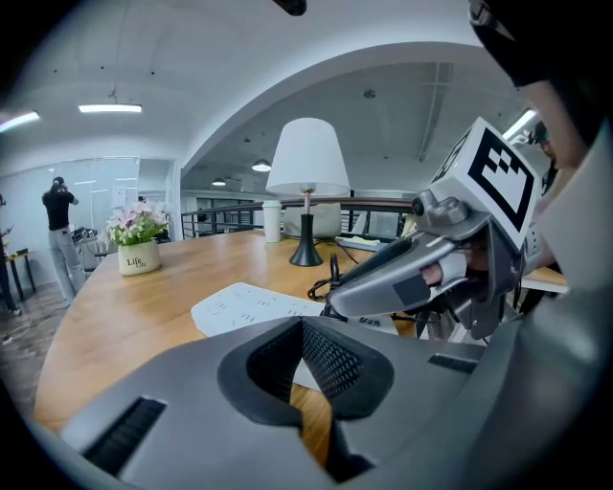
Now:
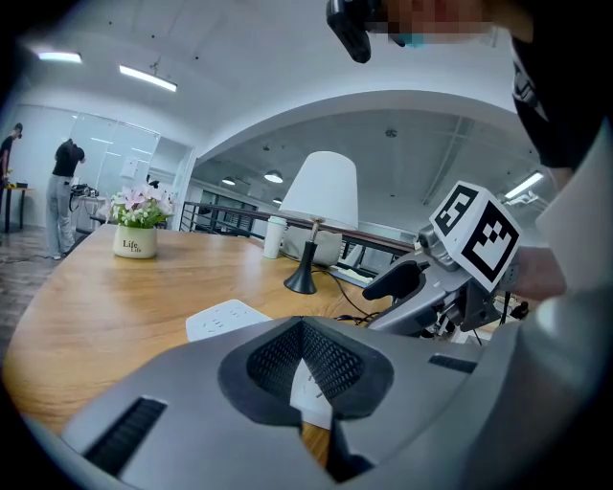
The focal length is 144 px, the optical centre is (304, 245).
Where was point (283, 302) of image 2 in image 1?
[289, 278]
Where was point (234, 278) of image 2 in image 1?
[239, 266]
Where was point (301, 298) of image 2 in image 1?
[307, 270]
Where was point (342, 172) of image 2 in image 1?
[321, 136]
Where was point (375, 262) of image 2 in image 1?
[383, 228]
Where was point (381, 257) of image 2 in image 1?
[388, 222]
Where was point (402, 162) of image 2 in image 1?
[388, 121]
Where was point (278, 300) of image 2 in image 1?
[284, 277]
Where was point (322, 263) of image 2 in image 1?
[326, 236]
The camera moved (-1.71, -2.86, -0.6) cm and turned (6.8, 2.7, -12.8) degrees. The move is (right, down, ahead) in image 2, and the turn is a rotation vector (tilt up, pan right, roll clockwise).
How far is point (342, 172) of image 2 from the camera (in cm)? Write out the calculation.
Same point in image 1: (321, 136)
Lens distortion: too large to triangulate
Depth by eye ≈ 30.3 cm
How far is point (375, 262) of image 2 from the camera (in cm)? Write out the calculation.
Same point in image 1: (383, 228)
Lens distortion: too large to triangulate
Depth by eye ≈ 508.5 cm
